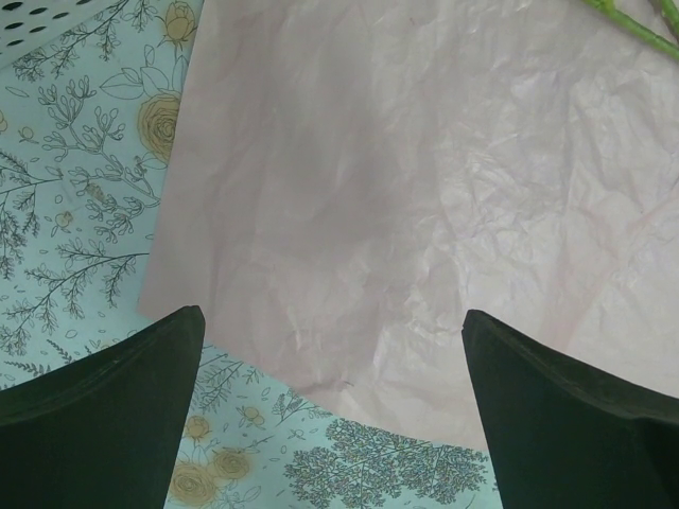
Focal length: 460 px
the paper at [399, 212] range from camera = 26.3 cm
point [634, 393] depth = 8.1 cm
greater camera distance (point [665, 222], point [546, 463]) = Point [665, 222]
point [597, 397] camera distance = 7.8 cm
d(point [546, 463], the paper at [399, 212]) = 18.5 cm
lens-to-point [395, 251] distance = 26.9 cm
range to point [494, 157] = 24.8 cm
